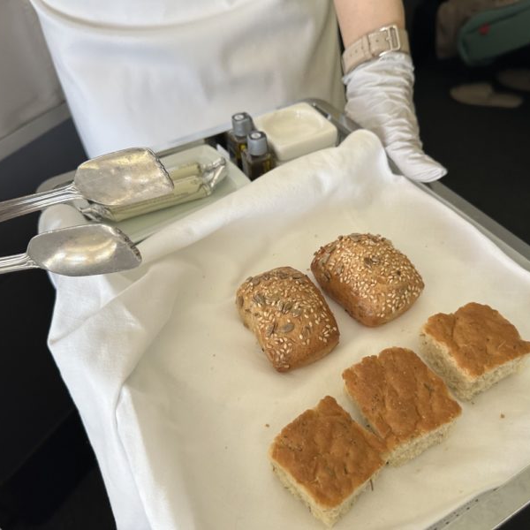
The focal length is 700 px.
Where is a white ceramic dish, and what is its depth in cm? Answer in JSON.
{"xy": [177, 211], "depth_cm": 53.8}
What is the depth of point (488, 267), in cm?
50.8
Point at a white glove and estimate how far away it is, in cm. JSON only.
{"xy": [390, 112], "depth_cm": 62.0}
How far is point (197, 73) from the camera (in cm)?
62.8
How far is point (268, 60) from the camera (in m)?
0.65
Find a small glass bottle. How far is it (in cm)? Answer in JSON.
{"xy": [238, 135], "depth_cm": 56.8}
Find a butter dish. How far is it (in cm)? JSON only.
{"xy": [296, 131], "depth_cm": 59.3}
